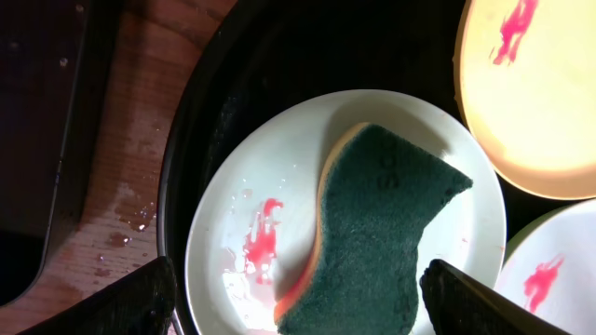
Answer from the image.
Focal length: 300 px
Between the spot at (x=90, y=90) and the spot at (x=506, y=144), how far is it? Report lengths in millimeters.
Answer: Roughly 230 mm
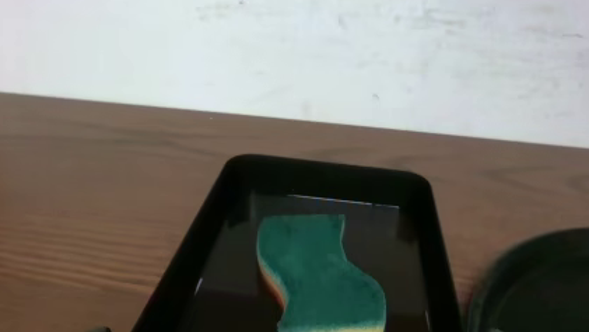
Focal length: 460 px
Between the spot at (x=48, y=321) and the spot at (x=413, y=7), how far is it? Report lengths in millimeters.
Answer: Roughly 480 mm
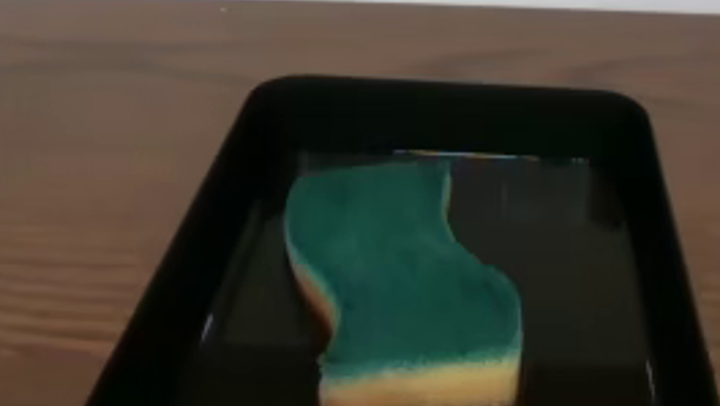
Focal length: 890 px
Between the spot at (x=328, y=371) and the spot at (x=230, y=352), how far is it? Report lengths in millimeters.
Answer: Roughly 56 mm
